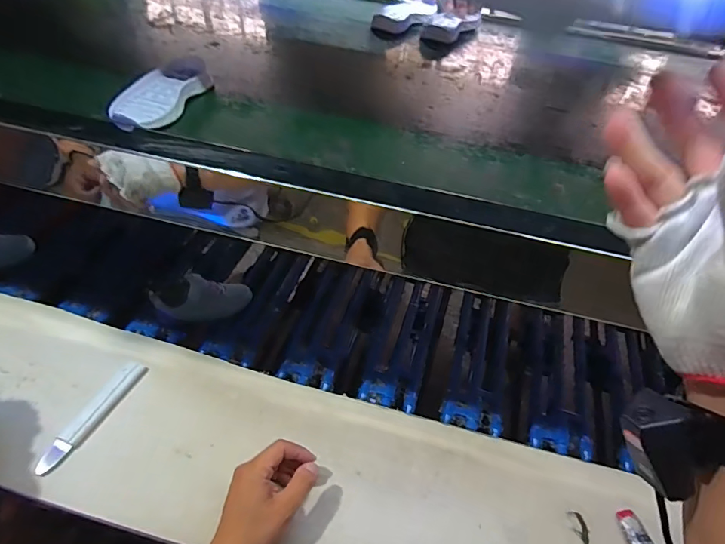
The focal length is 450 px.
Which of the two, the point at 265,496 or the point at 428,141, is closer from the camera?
the point at 265,496

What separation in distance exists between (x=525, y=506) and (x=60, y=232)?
3.012 feet

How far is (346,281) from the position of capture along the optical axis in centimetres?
88.8

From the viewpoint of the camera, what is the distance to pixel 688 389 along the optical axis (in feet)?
0.886

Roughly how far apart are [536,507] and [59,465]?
1.931 feet

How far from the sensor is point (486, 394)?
0.707m

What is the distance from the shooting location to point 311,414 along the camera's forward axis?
60.4 cm

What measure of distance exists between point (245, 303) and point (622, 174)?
2.199 ft

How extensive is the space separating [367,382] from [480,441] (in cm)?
21.0

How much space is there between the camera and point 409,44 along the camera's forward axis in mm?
777

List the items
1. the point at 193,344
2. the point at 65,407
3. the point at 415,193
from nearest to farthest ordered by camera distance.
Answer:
the point at 415,193, the point at 65,407, the point at 193,344

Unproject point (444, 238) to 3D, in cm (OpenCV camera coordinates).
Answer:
(17.4, -6.8, 93.4)

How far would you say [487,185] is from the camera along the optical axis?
1.636 ft

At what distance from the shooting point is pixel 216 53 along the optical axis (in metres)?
0.702

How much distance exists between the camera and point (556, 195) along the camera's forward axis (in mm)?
480

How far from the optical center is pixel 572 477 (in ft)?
1.775

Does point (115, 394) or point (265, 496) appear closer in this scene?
point (265, 496)

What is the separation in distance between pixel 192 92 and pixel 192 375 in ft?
1.228

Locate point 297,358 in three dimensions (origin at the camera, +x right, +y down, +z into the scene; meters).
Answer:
(-0.107, 0.148, 0.744)

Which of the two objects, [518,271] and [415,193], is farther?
[518,271]

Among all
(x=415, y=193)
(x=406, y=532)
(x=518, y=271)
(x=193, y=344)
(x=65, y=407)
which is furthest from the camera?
(x=518, y=271)

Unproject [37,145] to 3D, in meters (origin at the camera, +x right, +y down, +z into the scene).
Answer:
(-0.823, -0.313, 1.203)

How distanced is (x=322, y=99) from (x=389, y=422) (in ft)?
1.472
